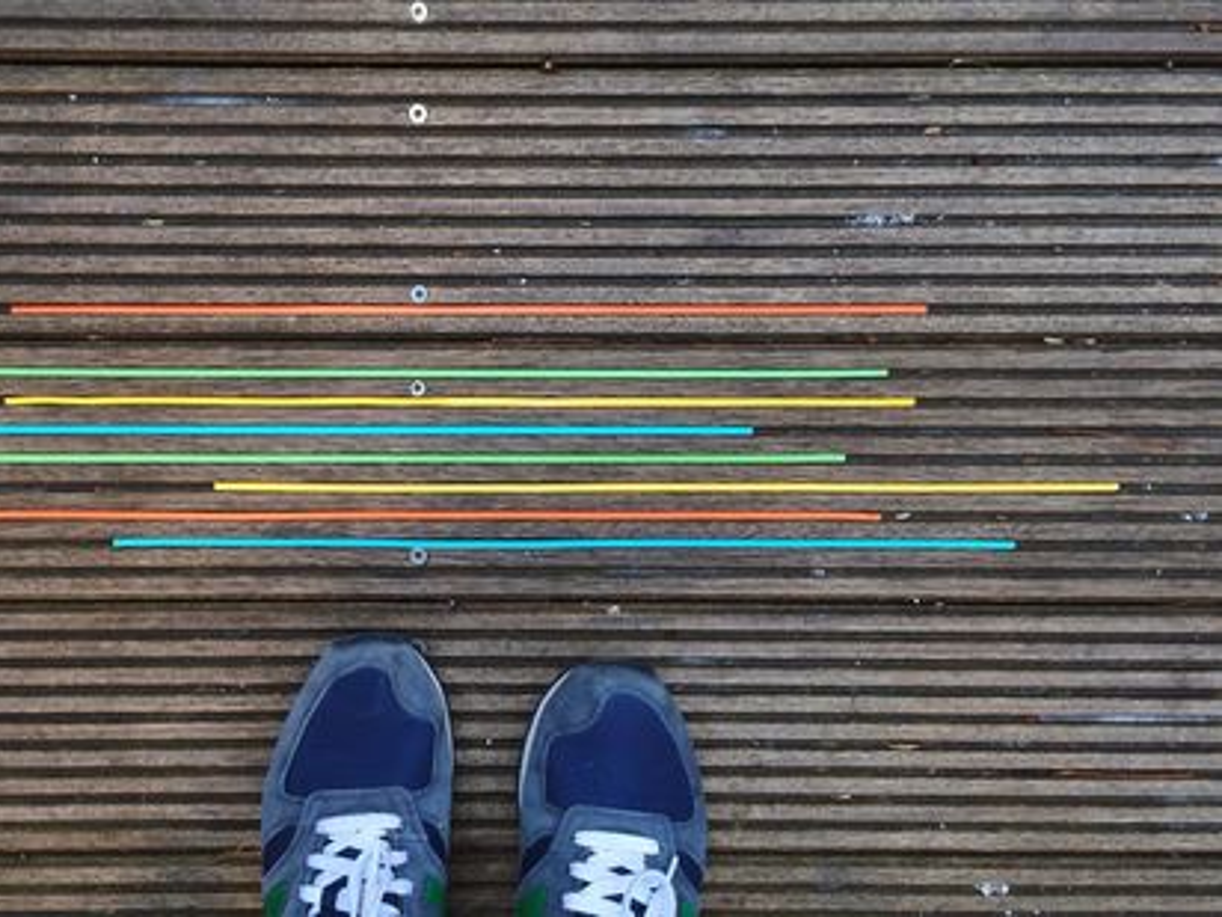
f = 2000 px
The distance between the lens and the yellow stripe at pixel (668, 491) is 109.9 centimeters.
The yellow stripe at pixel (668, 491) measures 0.5 centimeters across.
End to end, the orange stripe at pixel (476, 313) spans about 49.6 centimeters.
